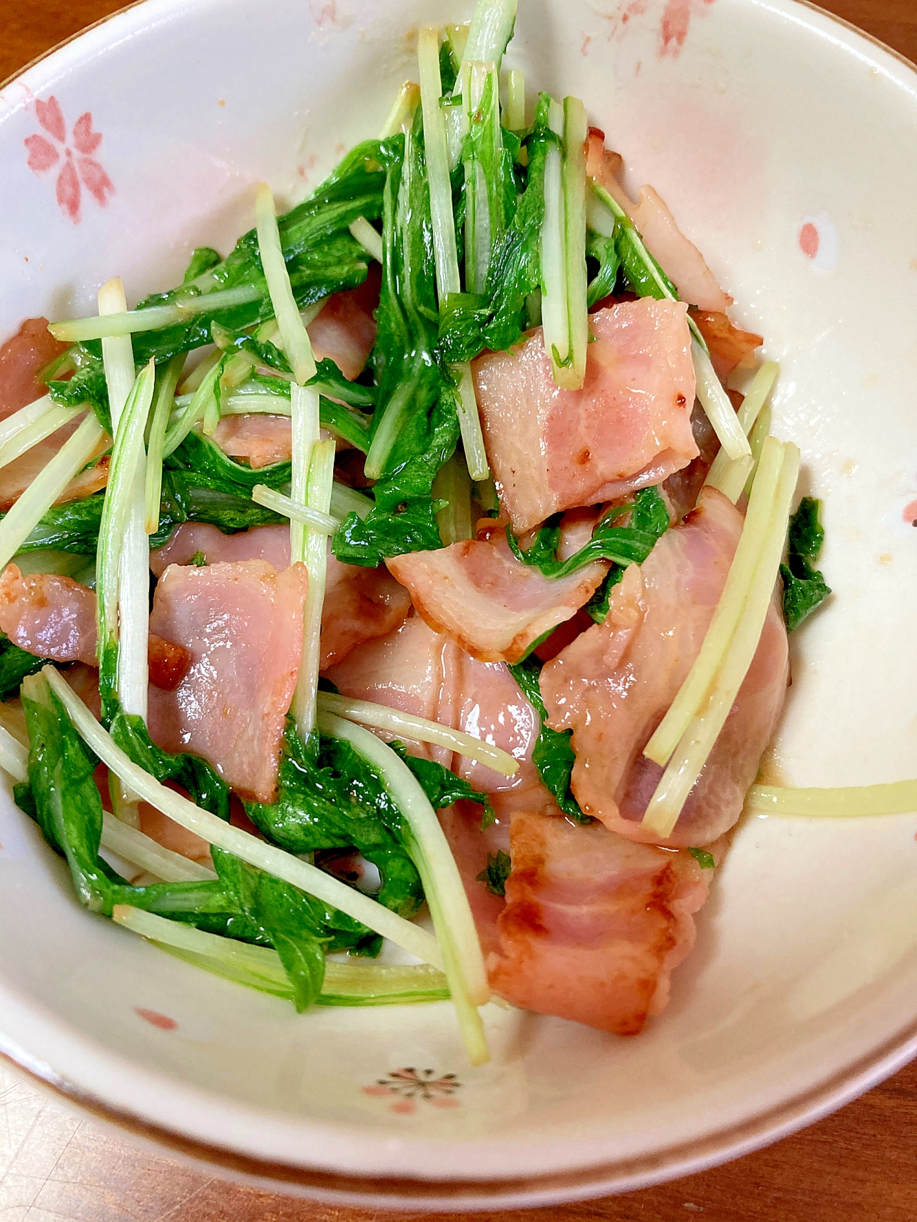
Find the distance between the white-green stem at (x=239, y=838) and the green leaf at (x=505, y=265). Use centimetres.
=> 10.1
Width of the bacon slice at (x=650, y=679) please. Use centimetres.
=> 3.6
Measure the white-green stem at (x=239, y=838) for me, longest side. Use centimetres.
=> 7.2
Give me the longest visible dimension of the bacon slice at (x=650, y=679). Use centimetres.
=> 5.4
